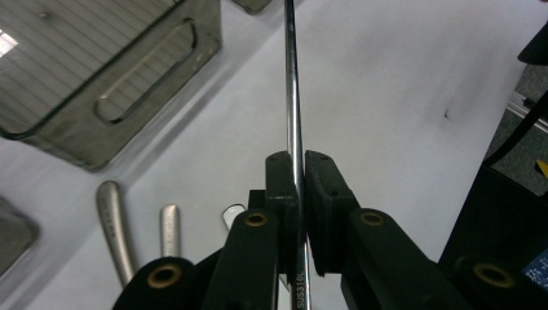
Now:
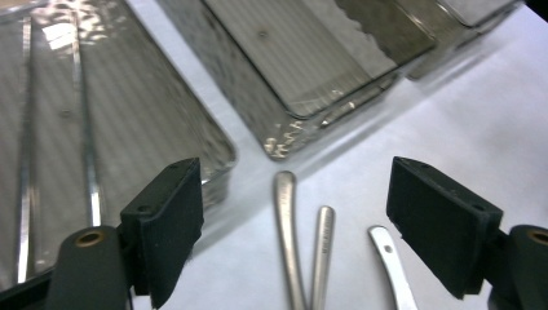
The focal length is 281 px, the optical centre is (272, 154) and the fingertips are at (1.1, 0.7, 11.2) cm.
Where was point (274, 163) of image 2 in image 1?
[95, 175]
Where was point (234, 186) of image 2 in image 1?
[48, 221]
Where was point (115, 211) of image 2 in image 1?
out of view
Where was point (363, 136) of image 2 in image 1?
[202, 104]
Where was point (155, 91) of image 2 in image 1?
out of view
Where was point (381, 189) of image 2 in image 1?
[233, 160]
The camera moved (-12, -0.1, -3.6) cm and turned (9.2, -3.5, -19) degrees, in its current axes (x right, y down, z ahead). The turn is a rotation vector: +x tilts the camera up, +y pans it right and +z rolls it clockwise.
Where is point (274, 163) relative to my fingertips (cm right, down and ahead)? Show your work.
In image 1: (95, 175)
Lens distortion: small
Corrected for the turn = (95, 175) rotated by (-9.2, 3.5, 19) degrees = (112, 164)
Shift in x = 112 - 274 = -162 px
Pixels from centre = 112 - 272 = -160 px
Depth = (focal length × move right - pixels from centre × move ahead) / shift = (281 × (-12) - (-160) × (-3.6)) / (-162) = (-3372 - 576) / (-162) = -3948 / (-162) = 24.4 cm
Right of the camera = (x - centre x) × depth / focal length = (274 - 272) × 24.4 / 281 = 0.2 cm
Down from the camera = (y - centre y) × depth / focal length = (163 - 154) × 24.4 / 281 = 0.8 cm
Offset = (right, down, depth) - fingertips = (0.2, 0.8, 24.4) - (1.1, 0.7, 11.2) = (-0.9, 0.1, 13.2) cm
Between the fingers? no
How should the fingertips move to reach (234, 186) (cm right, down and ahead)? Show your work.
In image 1: (48, 221)
Lens distortion: small
Corrected for the turn = (48, 221) rotated by (-9.2, 3.5, 19) degrees = (52, 191)
Shift in x = 52 - 234 = -182 px
Pixels from centre = 52 - 272 = -220 px
Depth = (focal length × move right - pixels from centre × move ahead) / shift = (281 × (-12) - (-220) × (-3.6)) / (-182) = (-3372 - 792) / (-182) = -4164 / (-182) = 22.9 cm
Right of the camera = (x - centre x) × depth / focal length = (234 - 272) × 22.9 / 281 = -3.1 cm
Down from the camera = (y - centre y) × depth / focal length = (186 - 154) × 22.9 / 281 = 2.6 cm
Offset = (right, down, depth) - fingertips = (-3.1, 2.6, 22.9) - (1.1, 0.7, 11.2) = (-4.2, 1.9, 11.7) cm
Between the fingers? no
